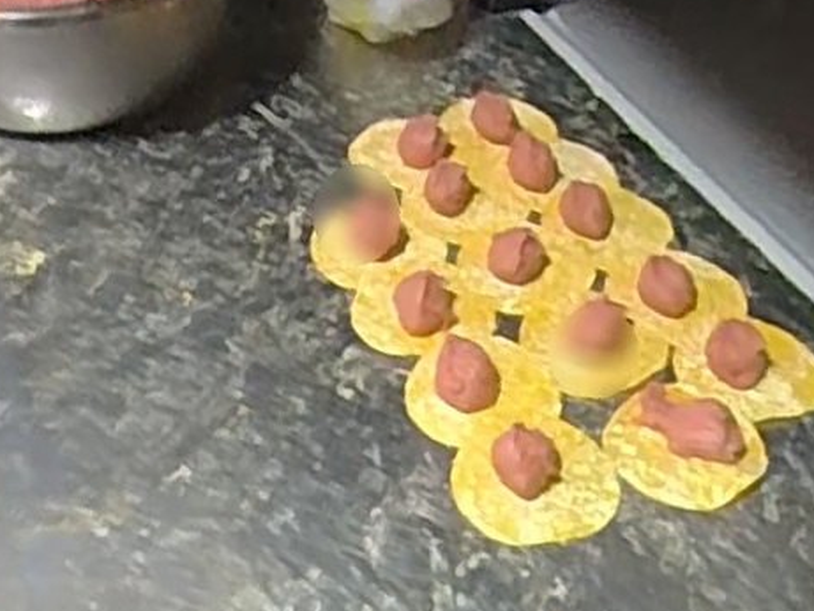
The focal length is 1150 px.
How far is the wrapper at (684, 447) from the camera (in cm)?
60.6
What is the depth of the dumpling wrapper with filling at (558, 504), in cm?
58.7
